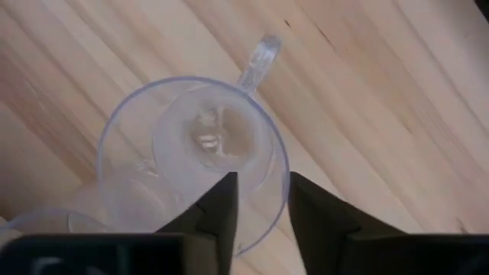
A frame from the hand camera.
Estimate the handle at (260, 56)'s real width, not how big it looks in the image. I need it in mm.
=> 14 millimeters
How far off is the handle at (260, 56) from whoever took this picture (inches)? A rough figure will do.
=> 6 inches
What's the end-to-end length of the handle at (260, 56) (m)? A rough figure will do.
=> 0.04 meters
